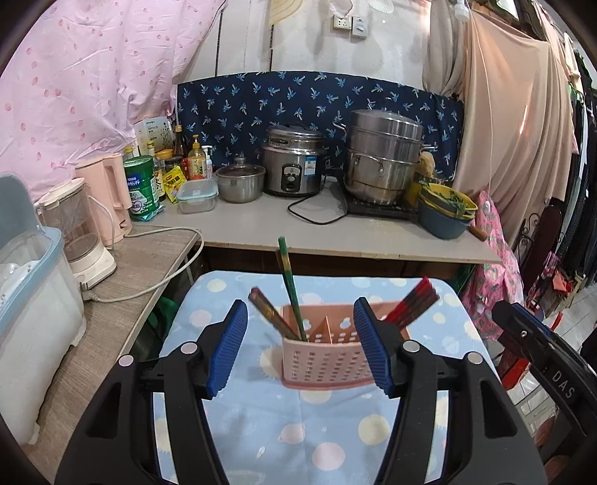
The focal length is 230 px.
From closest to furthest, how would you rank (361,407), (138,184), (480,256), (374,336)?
(374,336), (361,407), (138,184), (480,256)

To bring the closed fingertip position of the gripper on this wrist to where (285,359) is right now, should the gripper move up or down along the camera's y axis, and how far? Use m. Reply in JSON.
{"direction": "down", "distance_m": 0.120}

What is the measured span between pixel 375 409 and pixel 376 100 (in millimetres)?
1118

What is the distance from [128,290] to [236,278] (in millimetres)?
264

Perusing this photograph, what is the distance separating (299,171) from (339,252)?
360mm

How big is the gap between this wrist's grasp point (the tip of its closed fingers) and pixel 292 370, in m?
0.21

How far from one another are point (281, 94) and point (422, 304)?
101.0 centimetres

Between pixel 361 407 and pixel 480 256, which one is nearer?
pixel 361 407

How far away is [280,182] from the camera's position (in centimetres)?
83.1

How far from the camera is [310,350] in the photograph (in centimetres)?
25.4

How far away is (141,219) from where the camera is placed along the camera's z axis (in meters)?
0.65

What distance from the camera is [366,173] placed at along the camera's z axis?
72.8 centimetres

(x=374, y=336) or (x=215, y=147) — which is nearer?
(x=374, y=336)

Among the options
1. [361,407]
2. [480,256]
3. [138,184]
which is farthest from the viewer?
[480,256]

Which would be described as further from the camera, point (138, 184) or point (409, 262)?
point (409, 262)

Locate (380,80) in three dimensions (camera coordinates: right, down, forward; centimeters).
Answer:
(37.2, -74.0, 81.5)

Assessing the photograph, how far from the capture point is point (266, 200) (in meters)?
0.85

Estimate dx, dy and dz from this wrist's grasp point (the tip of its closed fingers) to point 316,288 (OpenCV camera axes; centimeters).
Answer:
(4.0, 7.4, 39.5)

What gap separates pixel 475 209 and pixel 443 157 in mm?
395

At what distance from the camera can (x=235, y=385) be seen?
1.022 feet

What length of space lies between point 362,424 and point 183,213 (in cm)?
78.6

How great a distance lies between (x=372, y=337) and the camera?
0.09 m

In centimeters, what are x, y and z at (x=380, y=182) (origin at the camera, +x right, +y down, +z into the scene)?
(27.4, -20.1, 72.1)

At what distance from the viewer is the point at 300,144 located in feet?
2.52

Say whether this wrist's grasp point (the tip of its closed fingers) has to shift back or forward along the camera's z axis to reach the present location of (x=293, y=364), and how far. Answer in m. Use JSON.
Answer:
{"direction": "forward", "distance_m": 0.146}

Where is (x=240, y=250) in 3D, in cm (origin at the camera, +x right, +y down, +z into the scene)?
(-17.2, 2.4, 65.1)

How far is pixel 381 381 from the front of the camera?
0.220ft
